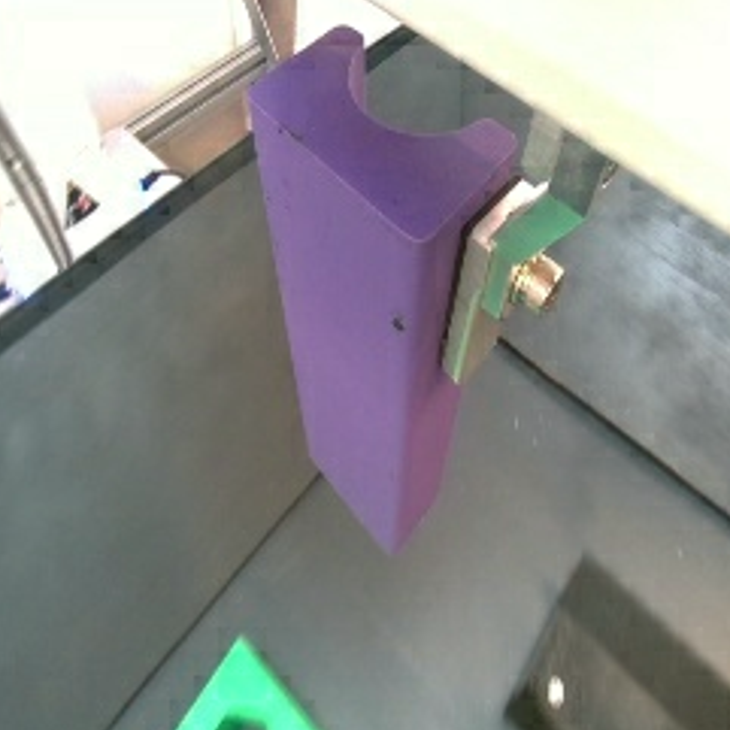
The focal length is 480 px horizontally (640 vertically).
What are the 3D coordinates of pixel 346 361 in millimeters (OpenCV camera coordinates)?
(-6, -1, 159)

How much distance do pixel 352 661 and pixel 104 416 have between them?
0.235m

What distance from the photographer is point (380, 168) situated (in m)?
0.111

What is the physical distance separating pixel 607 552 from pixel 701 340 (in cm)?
16.3

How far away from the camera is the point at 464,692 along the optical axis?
35.9 cm

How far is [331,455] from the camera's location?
0.221 m

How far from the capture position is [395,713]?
1.158 feet

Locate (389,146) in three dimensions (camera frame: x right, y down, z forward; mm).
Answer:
(6, -40, 114)

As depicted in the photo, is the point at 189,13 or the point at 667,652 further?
the point at 189,13

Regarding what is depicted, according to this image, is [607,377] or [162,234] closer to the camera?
[162,234]

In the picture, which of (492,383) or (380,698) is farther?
(492,383)

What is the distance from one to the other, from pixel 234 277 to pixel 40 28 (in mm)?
223

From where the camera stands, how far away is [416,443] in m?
0.170

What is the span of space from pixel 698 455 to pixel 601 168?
422 millimetres

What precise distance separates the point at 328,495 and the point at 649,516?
285 mm

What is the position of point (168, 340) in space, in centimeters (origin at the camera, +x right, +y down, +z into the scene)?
(-15.4, -1.4, 36.7)

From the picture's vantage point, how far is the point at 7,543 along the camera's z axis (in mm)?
312

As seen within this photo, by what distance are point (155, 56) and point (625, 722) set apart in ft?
2.913

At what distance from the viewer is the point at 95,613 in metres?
0.340

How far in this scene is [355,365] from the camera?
156 mm

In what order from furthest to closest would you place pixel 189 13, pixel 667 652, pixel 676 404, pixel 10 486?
pixel 189 13, pixel 676 404, pixel 667 652, pixel 10 486

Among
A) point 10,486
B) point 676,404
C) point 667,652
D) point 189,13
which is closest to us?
point 10,486

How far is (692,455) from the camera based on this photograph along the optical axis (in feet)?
1.384
